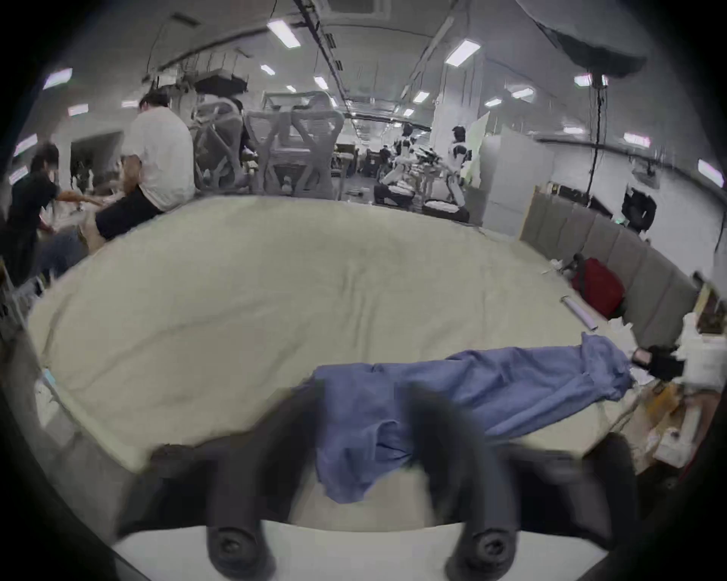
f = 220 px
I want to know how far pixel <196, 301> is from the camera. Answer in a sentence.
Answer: In camera coordinates, pixel <196, 301> has a depth of 10.7 inches.
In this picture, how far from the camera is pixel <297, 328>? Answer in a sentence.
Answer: Pixel <297, 328> appears at a camera distance of 10.6 inches.
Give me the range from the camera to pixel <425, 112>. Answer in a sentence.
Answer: Relative to the camera, pixel <425, 112> sits at a depth of 190.4 inches.
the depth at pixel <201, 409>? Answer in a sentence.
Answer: The camera sees pixel <201, 409> at a depth of 5.8 inches.
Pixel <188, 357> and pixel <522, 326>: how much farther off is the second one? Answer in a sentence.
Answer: Pixel <522, 326> is more remote from the camera than pixel <188, 357> by 6.6 inches.
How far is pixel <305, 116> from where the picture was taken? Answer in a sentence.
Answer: Pixel <305, 116> sits 29.1 inches from the camera.
